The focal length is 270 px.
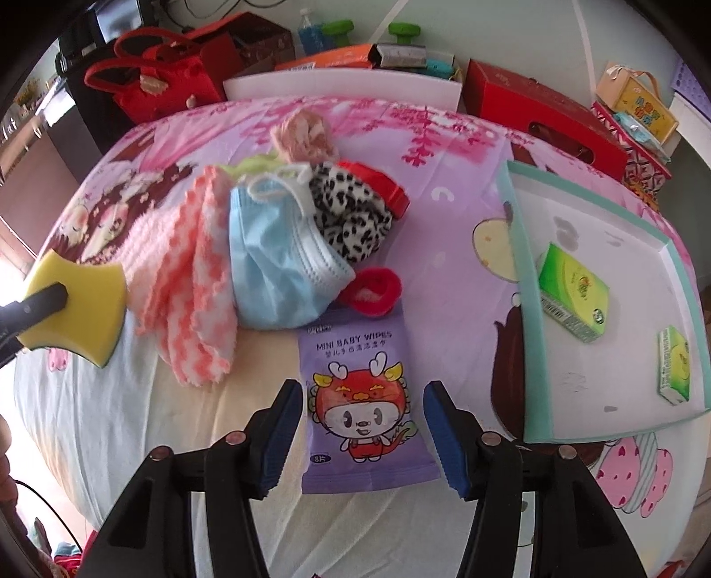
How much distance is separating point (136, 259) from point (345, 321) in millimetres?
190

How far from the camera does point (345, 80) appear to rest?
0.303 meters

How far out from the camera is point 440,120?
0.272 meters

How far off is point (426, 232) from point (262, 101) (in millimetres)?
356

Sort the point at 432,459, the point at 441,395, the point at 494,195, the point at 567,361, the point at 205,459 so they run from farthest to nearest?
the point at 494,195, the point at 567,361, the point at 432,459, the point at 441,395, the point at 205,459

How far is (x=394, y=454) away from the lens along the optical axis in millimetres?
121

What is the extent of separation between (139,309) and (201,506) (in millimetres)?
137

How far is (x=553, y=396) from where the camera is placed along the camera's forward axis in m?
0.137

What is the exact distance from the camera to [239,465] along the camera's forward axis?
6.5cm

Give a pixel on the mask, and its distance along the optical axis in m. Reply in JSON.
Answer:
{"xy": [280, 262], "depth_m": 0.121}

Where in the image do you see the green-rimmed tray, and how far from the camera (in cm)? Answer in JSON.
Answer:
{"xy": [516, 249], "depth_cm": 17.8}

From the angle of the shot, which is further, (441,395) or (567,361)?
(567,361)

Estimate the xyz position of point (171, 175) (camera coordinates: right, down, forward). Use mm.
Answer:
(-223, -163, 235)

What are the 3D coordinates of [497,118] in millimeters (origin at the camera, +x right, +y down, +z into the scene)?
(228, -326, 326)

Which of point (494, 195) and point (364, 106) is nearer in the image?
point (494, 195)

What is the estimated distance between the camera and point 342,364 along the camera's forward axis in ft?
0.461

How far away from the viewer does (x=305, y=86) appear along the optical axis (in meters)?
0.319

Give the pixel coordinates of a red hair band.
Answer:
(376, 291)

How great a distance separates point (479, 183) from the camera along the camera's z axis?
220 millimetres

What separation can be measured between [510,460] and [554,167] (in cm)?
35.3
